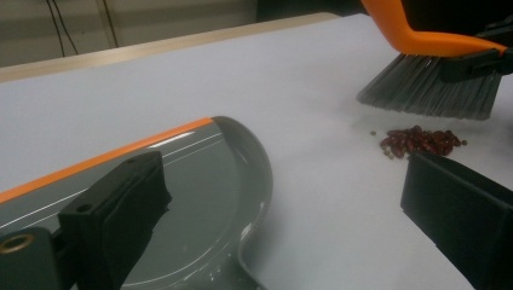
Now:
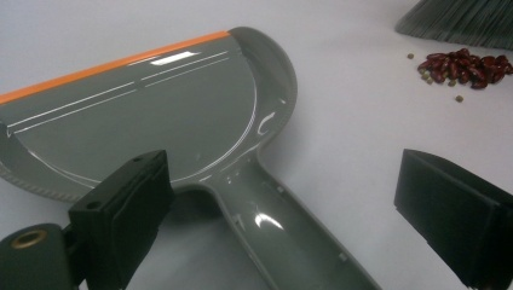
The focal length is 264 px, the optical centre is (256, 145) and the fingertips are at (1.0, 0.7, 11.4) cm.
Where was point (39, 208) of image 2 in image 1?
out of view
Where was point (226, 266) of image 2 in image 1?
out of view
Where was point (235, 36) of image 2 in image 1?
[217, 123]
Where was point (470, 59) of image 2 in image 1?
[422, 136]
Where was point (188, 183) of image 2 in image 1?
[175, 281]
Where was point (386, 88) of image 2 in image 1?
[354, 166]
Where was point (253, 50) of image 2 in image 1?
[233, 137]
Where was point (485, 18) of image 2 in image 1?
[436, 91]
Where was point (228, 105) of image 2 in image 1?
[213, 194]
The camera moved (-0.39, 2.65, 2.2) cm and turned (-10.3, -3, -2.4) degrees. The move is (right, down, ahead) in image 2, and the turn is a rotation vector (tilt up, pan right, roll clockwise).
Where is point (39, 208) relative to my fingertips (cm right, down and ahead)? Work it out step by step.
Same point in image 1: out of view, so can't triangulate
Depth by eye ≈ 13.5 cm
Right of the camera ≈ -11.3 cm
Down from the camera ≈ 3.3 cm
Offset = (right, down, depth) - fingertips = (-11.3, 3.3, 13.5) - (1.0, 0.7, 11.4) = (-12.3, 2.6, 2.1) cm
If I closed now, would that point be between the fingertips? no
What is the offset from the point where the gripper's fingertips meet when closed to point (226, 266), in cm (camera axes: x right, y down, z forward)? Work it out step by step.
Same point in image 1: out of view, so can't triangulate
Depth by eye ≈ 12.4 cm
Right of the camera = (x - centre x) × depth / focal length = (226 - 256) × 12.4 / 264 = -1.4 cm
Down from the camera = (y - centre y) × depth / focal length = (266 - 145) × 12.4 / 264 = 5.7 cm
Offset = (right, down, depth) - fingertips = (-1.4, 5.7, 12.4) - (1.0, 0.7, 11.4) = (-2.4, 5.0, 1.0) cm
If I closed now, would that point be between the fingertips? no
